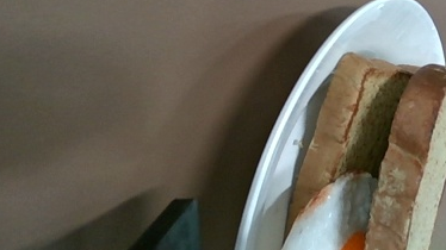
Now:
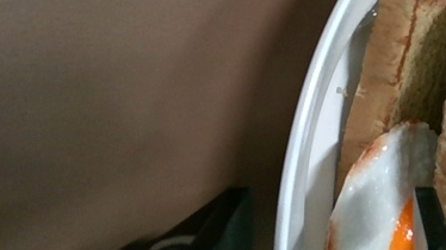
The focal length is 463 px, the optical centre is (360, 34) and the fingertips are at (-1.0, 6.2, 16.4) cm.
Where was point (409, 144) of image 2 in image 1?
[352, 192]
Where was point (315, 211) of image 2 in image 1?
[267, 243]
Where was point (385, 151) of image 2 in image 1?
[329, 200]
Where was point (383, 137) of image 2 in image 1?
[329, 187]
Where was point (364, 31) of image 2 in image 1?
[321, 91]
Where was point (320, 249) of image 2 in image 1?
out of view
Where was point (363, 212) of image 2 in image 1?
out of view
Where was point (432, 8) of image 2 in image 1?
[379, 79]
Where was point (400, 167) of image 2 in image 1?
[342, 212]
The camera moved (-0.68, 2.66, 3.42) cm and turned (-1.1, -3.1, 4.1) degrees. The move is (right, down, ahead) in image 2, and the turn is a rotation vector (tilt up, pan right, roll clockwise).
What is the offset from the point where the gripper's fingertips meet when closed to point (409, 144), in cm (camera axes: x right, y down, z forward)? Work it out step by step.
In image 1: (352, 192)
Lens distortion: small
With the camera's turn undone = (352, 192) rotated by (1.1, 3.1, -4.1) degrees = (388, 182)
Disparity in y = 182 - 144 = 38 px
Pixels from centre = 182 - 34 = 148 px
Depth = (focal length * move down - pixels from centre * move ahead) / disparity = (463 * 2.66 - 148 * 3.42) / 38 = (1231.58 - 506.16) / 38 = 725.42 / 38 = 19.1 cm
Right of the camera = (x - centre x) * depth / focal length = (409 - 360) * 19.1 / 463 = 2.0 cm
Down from the camera = (y - centre y) * depth / focal length = (144 - 34) * 19.1 / 463 = 4.5 cm
From the fingertips = (right, down, depth) - fingertips = (2.0, 4.5, 19.1) - (-1.0, 6.2, 16.4) = (3.0, -1.7, 2.7) cm
Is that point where the fingertips would close? no
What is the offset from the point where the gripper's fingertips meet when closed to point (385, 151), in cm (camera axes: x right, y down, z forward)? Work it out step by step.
In image 1: (329, 200)
Lens distortion: small
With the camera's turn undone = (329, 200) rotated by (1.1, 3.1, -4.1) degrees = (366, 191)
Disparity in y = 191 - 151 = 40 px
Pixels from centre = 191 - 34 = 157 px
Depth = (focal length * move down - pixels from centre * move ahead) / disparity = (463 * 2.66 - 157 * 3.42) / 40 = (1231.58 - 536.94) / 40 = 694.64 / 40 = 17.4 cm
Right of the camera = (x - centre x) * depth / focal length = (385 - 360) * 17.4 / 463 = 0.9 cm
Down from the camera = (y - centre y) * depth / focal length = (151 - 34) * 17.4 / 463 = 4.4 cm
From the fingertips = (right, down, depth) - fingertips = (0.9, 4.4, 17.4) - (-1.0, 6.2, 16.4) = (1.9, -1.8, 1.0) cm
Is that point where the fingertips would close? maybe
